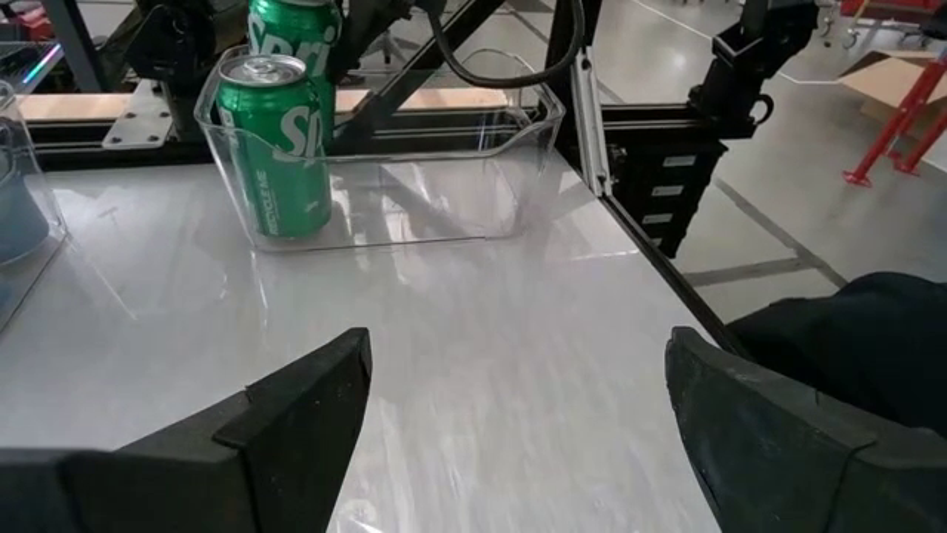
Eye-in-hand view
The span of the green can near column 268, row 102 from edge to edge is 5.9 cm.
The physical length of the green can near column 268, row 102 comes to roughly 12.4 cm.
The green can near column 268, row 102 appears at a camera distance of 29.5 cm.
